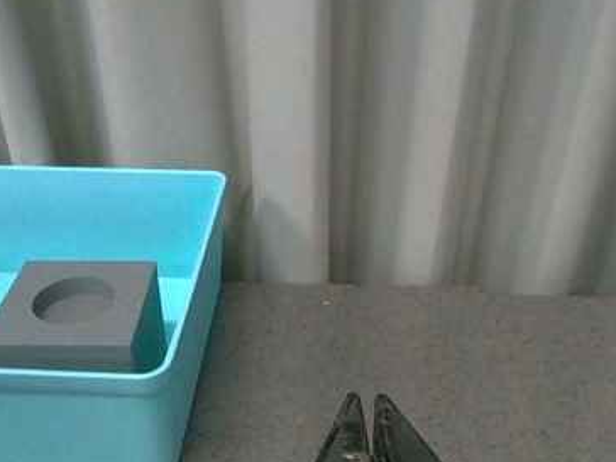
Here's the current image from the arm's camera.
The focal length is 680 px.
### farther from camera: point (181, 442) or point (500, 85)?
Point (500, 85)

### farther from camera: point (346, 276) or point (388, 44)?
Point (346, 276)

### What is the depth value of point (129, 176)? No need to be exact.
53 cm

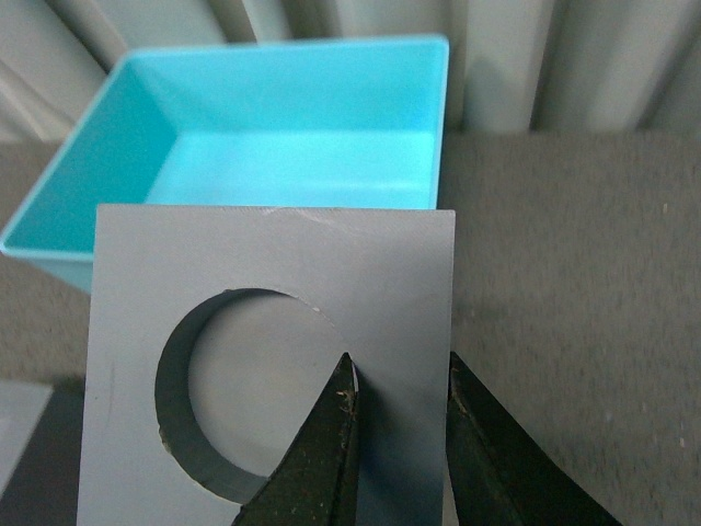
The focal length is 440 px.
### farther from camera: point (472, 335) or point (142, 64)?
Point (142, 64)

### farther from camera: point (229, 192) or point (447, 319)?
Point (229, 192)

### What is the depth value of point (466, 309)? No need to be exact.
34 cm

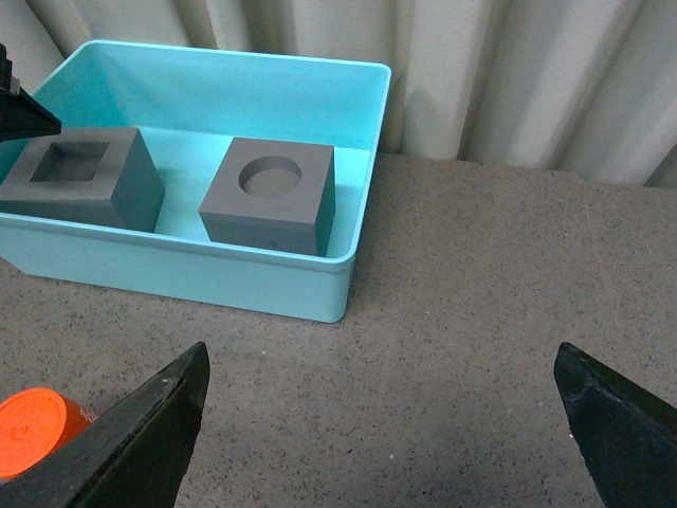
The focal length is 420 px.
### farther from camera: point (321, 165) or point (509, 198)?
Point (509, 198)

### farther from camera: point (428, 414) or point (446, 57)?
Point (446, 57)

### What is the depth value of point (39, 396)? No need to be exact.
23 cm

